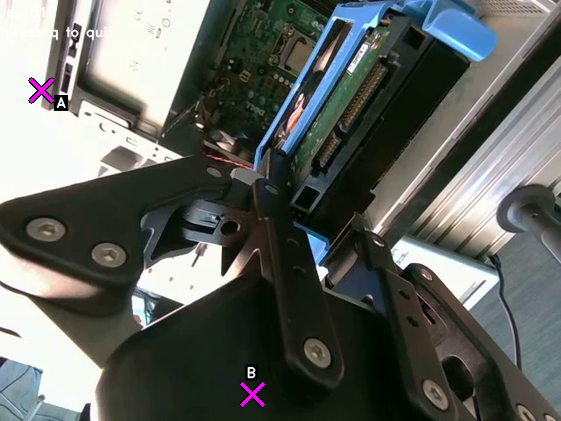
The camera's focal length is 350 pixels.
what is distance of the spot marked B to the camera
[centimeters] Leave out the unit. 6.0
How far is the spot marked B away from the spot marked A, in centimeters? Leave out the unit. 33.5
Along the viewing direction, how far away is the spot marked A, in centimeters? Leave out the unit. 29.4
